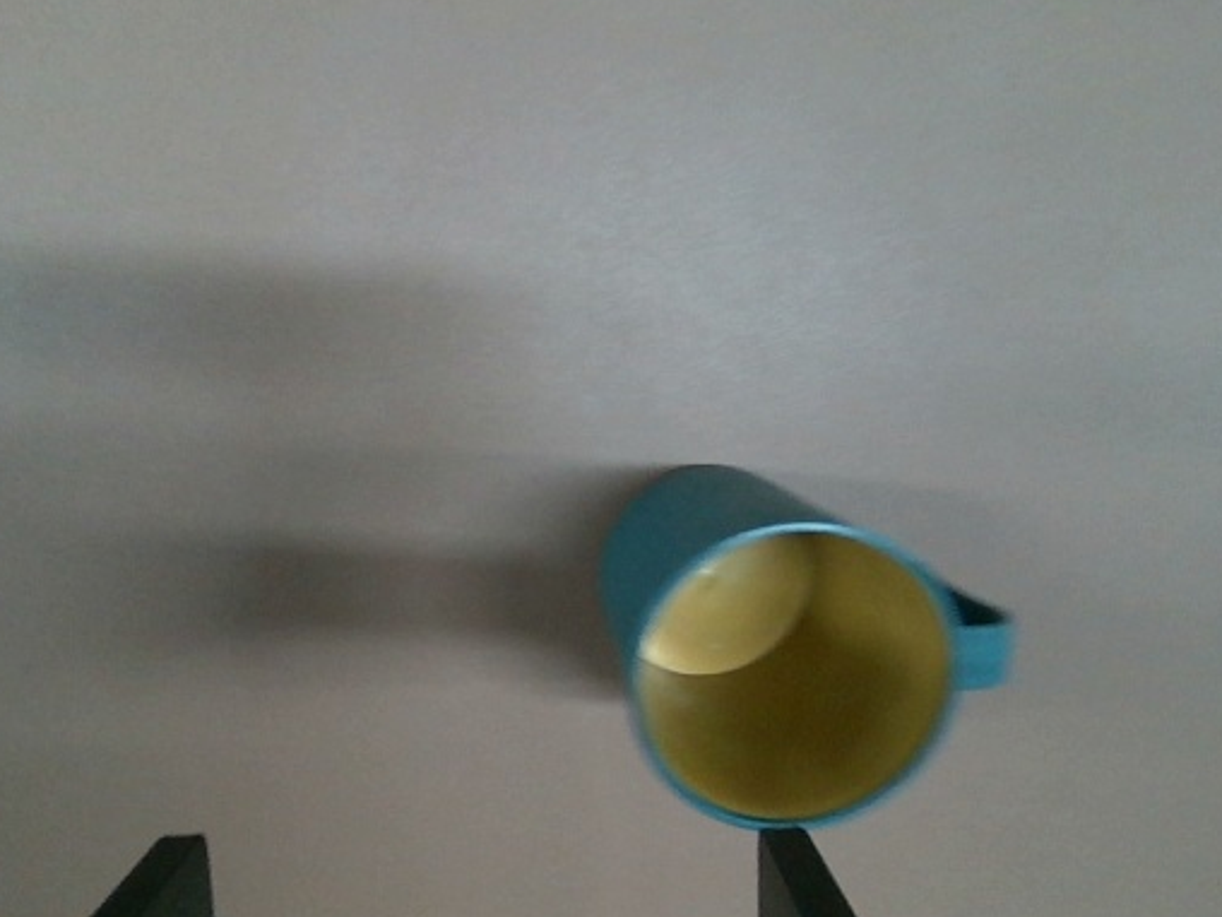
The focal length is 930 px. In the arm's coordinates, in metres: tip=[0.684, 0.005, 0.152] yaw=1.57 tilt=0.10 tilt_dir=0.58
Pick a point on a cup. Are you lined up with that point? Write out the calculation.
Cup: pixel (797, 655)
Spot straight below the gripper: (488, 587)
Error right in the image ≈ 0.103 m
Error up in the image ≈ -0.021 m
Image right, in the arm's axes = (cos(yaw), sin(yaw)) = (cos(1.57), sin(1.57)) = (0.001, 1.000)
Image up, in the arm's axes = (-sin(yaw), cos(yaw)) = (-1.000, 0.001)
Move = error right * image right + error up * image up = 0.103 * (0.001, 1.000) + (-0.021) * (-1.000, 0.001) = (0.021, 0.103) m
Goal = tip + move = (0.684, 0.005) + (0.021, 0.103) = (0.705, 0.108) m
Length of the move = sqrt(0.021^2 + 0.103^2) = 0.105 m
Lined up (within 0.02 m)? 0.105 >= 0.02, so no
